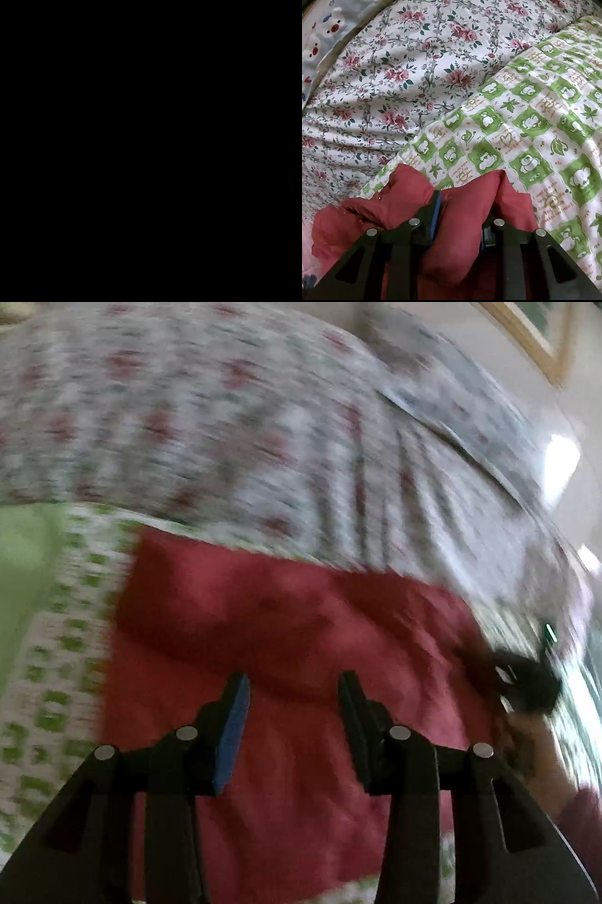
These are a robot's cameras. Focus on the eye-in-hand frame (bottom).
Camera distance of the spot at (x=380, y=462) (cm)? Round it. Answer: Approx. 35 cm.
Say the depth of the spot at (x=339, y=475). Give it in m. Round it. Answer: Approx. 0.35 m.
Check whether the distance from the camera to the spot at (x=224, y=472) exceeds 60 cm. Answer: No.
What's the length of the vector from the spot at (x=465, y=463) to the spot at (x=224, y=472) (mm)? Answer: Approx. 425 mm.
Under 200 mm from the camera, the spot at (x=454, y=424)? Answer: No.
